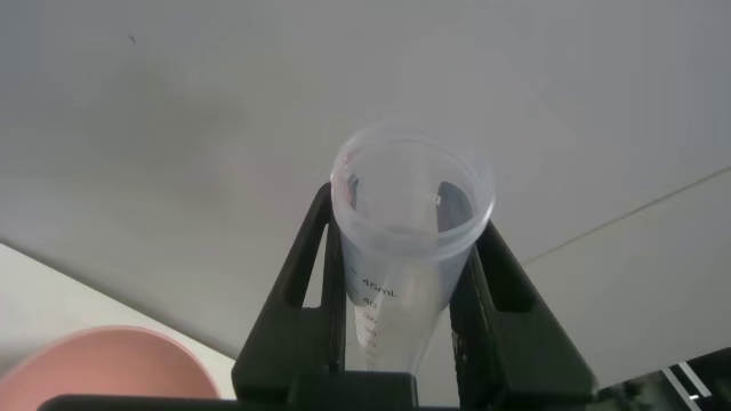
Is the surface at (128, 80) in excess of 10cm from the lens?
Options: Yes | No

Yes

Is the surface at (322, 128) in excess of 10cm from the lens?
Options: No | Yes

Yes

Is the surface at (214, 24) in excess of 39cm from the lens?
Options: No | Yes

No

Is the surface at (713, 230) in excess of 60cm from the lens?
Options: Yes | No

No

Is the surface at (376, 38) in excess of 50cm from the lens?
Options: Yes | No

No

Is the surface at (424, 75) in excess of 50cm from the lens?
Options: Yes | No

No

